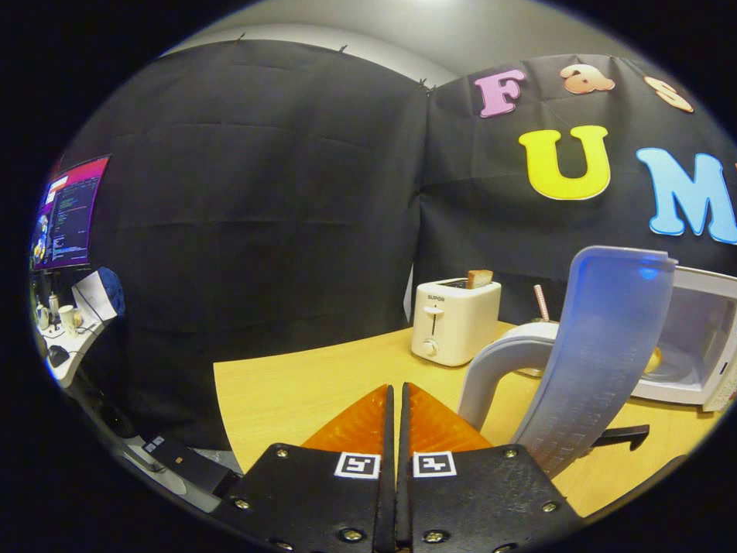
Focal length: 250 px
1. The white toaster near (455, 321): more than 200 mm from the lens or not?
yes
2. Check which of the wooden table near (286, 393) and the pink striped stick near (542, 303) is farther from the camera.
the pink striped stick
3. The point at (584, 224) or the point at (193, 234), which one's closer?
the point at (584, 224)
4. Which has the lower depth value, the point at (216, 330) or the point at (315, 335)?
the point at (216, 330)
